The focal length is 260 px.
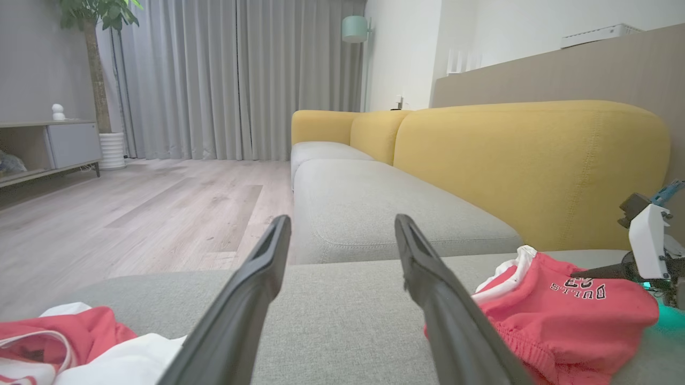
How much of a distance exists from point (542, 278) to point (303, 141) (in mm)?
2649

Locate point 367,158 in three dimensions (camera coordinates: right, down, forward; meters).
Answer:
(0.168, -0.304, 1.742)

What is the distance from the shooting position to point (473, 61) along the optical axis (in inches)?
68.30

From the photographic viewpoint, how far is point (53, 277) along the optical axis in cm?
92.9

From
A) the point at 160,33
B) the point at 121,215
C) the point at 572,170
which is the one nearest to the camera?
the point at 572,170

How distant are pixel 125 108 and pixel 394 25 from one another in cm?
326.9

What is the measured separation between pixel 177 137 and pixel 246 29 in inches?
63.03

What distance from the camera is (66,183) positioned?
207.5cm

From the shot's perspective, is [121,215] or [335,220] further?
[121,215]

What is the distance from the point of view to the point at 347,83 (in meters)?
3.568

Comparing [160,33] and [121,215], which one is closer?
[121,215]

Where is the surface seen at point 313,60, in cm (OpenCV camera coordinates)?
(-38.3, -188.1, 339.6)

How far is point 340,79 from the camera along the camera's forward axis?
3534 mm

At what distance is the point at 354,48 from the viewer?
346.0 cm

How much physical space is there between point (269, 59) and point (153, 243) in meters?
2.890

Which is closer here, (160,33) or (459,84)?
(459,84)

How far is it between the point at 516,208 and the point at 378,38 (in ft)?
9.334

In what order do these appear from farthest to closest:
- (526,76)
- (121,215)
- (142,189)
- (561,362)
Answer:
(142,189) > (121,215) > (526,76) > (561,362)

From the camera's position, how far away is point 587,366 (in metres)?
0.197

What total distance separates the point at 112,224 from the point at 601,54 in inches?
89.04

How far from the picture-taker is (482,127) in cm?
90.3

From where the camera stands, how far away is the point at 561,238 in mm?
643

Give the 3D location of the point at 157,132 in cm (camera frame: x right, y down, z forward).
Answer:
(-235.3, -90.8, 326.2)
